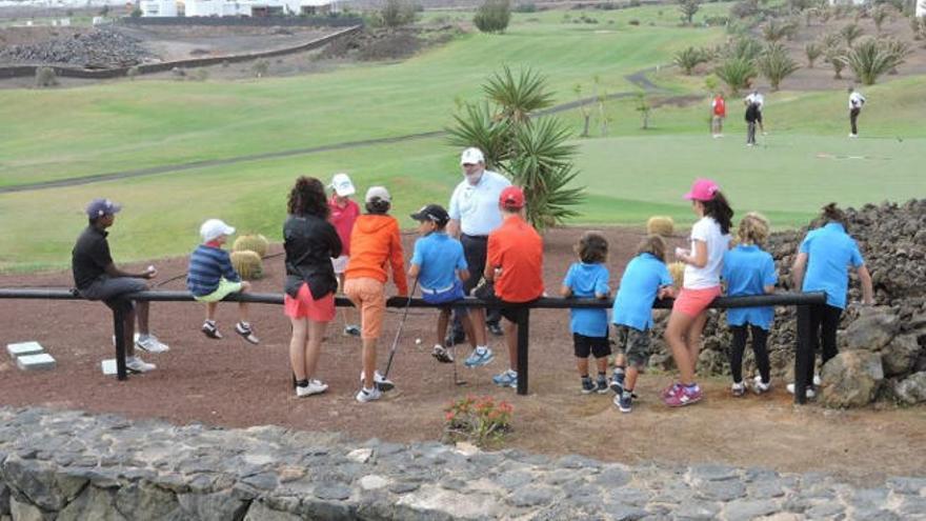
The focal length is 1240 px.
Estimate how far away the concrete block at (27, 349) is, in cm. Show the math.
Edges: (7, 351), (42, 345)
True size ≈ 32.9 cm
Apparent size = √((42 − 7)² + (351 − 345)²) = 36 px
Distance from the camera = focal length × true size ÷ apparent size = 1240 × 32.9 ÷ 36 = 1133.2 cm
